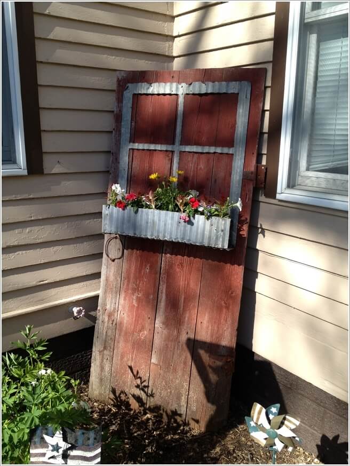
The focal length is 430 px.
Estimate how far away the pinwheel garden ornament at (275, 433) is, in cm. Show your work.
Edge pixels: (253, 402), (291, 450)
Physical size ≈ 31.2 cm
Apparent size = sqrt((291 - 253)^2 + (450 - 402)^2) = 61 px
Distance = focal length * physical size / apparent size = 430 * 31.2 / 61 = 219.9 cm
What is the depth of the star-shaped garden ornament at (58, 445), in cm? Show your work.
Edge pixels: (58, 430), (57, 464)
Physical size ≈ 17.3 cm
Apparent size = sqrt((58 - 57)^2 + (464 - 430)^2) = 34 px
Distance = focal length * physical size / apparent size = 430 * 17.3 / 34 = 218.8 cm
